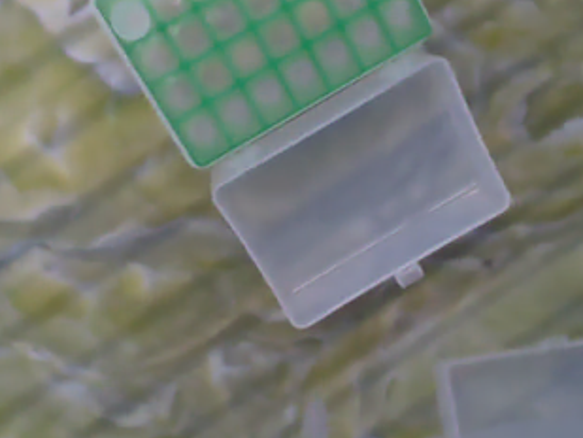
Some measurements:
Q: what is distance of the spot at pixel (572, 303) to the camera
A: 568 mm
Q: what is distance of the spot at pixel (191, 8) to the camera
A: 366 mm
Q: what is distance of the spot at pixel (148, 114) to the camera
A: 505 mm
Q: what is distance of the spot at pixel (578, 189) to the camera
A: 548 mm
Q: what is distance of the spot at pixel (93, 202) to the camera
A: 515 mm
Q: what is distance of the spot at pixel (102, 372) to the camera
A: 541 mm
